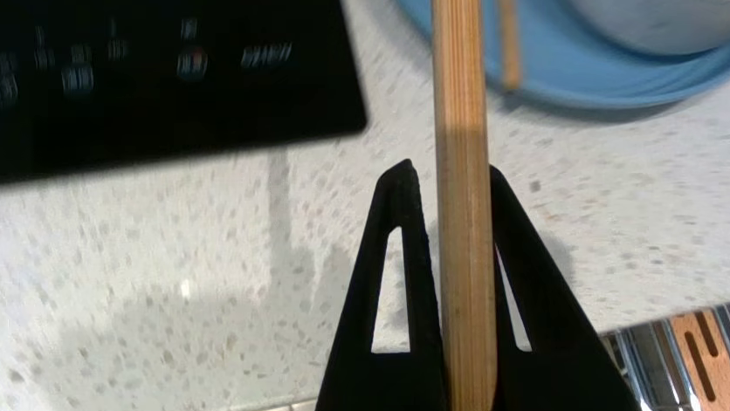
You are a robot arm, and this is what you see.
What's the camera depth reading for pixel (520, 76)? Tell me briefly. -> That's 23.3 centimeters.
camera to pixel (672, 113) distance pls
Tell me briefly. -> Its depth is about 23.7 centimeters.
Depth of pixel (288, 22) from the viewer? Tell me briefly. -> 24.8 centimeters from the camera.
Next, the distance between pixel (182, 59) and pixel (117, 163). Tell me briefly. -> roughly 5.2 centimeters
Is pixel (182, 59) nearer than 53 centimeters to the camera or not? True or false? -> True.
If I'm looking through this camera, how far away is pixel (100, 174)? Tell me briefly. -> Roughly 21.8 centimeters.
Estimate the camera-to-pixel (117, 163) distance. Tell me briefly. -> That's 21.9 centimeters.
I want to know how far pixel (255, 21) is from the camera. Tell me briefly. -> I'd say 24.7 centimeters.
